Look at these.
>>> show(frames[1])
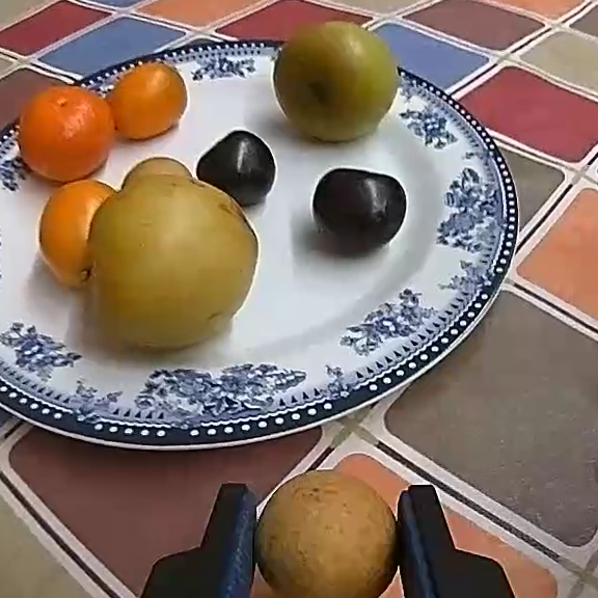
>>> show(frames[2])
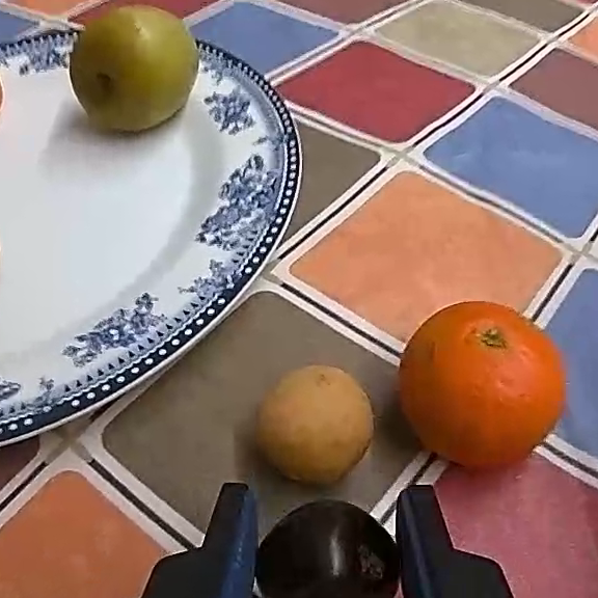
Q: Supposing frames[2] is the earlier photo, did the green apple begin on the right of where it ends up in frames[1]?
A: no
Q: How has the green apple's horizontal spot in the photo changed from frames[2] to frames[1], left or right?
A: right
